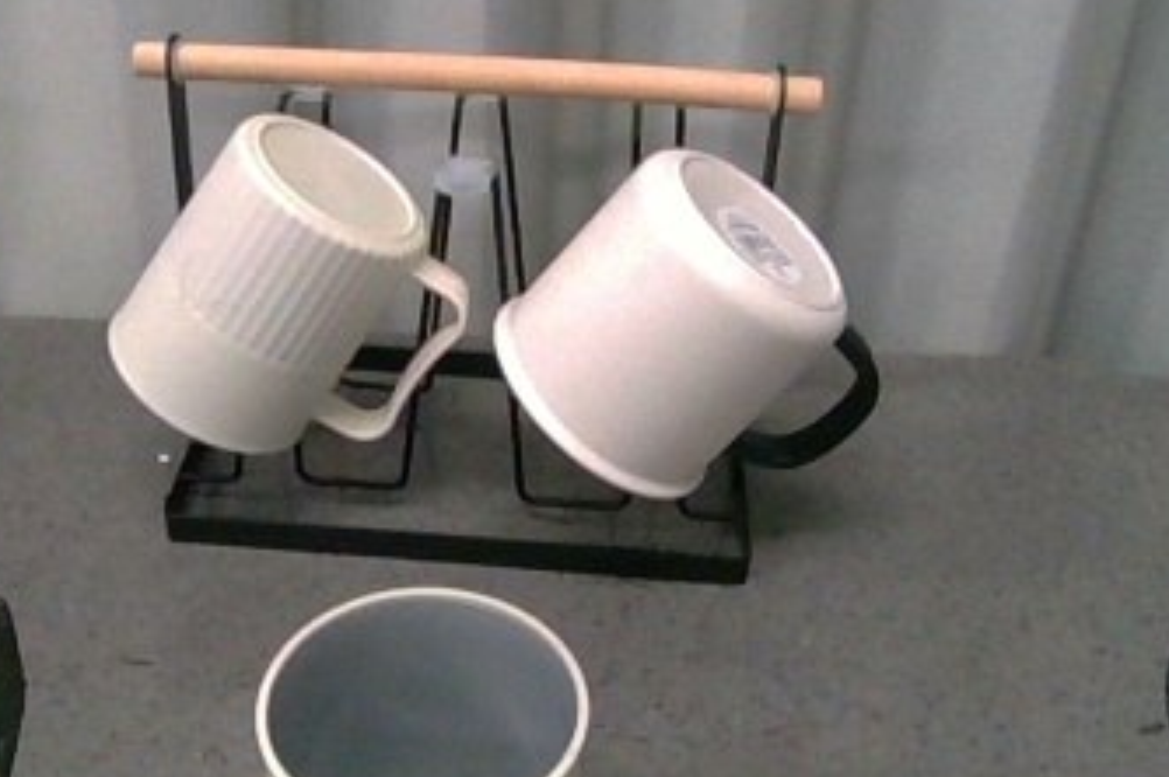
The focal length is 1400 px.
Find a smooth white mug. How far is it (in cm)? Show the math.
Location: (687, 302)
Edge pixels: (581, 465), (811, 235)
Apparent size = √((811 - 581)² + (465 - 235)²) = 325 px
Real size ≈ 11.1 cm
Depth = focal length × real size / apparent size = 1400 × 11.1 / 325 = 47.8 cm
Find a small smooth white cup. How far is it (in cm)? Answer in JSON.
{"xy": [425, 715], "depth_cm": 40.1}
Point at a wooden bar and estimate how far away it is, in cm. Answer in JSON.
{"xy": [208, 61], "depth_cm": 51.4}
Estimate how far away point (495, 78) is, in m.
0.505
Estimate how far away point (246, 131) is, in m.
0.468
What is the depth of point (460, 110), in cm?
53.5
